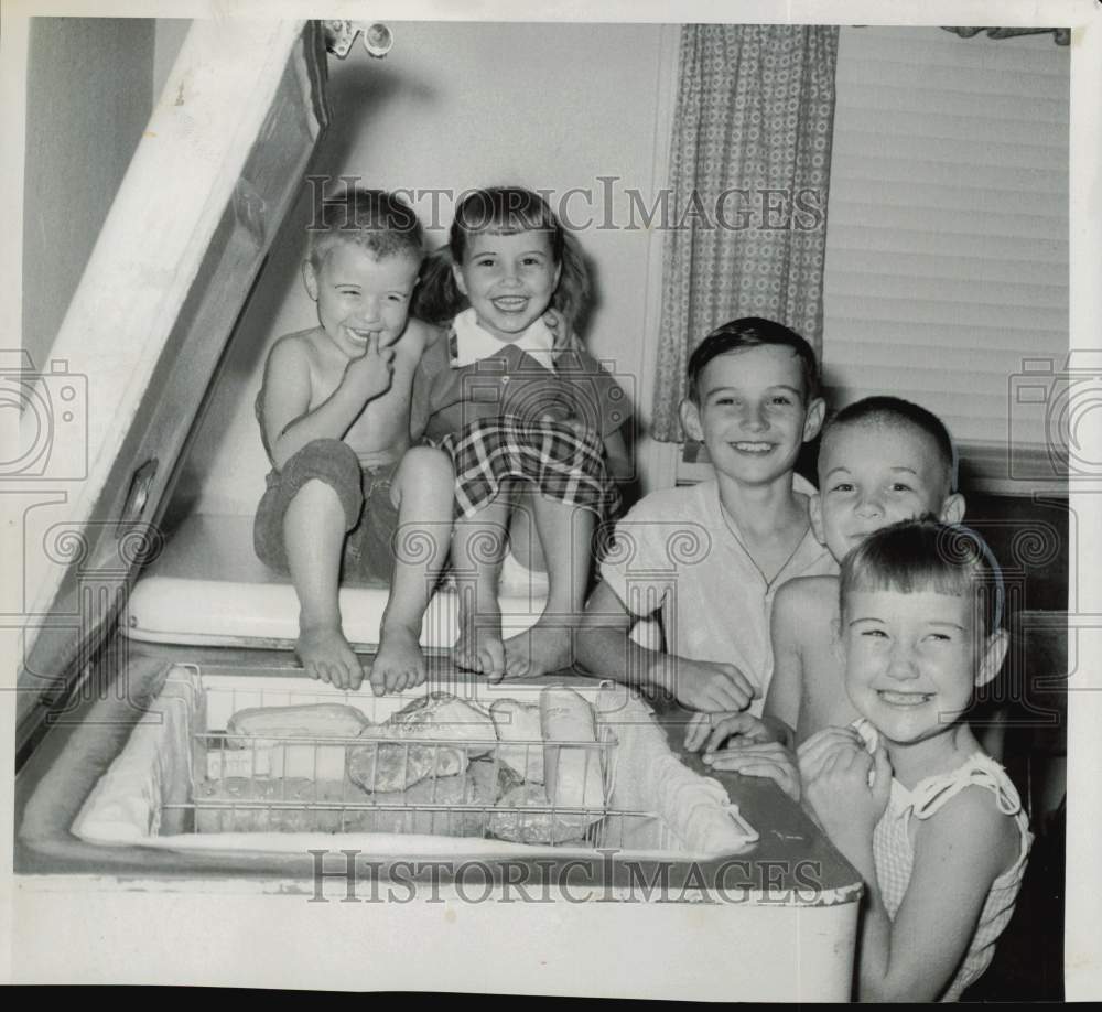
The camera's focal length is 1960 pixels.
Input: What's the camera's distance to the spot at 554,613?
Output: 180 centimetres
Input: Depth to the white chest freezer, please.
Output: 172 centimetres
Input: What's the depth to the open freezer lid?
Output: 165 centimetres
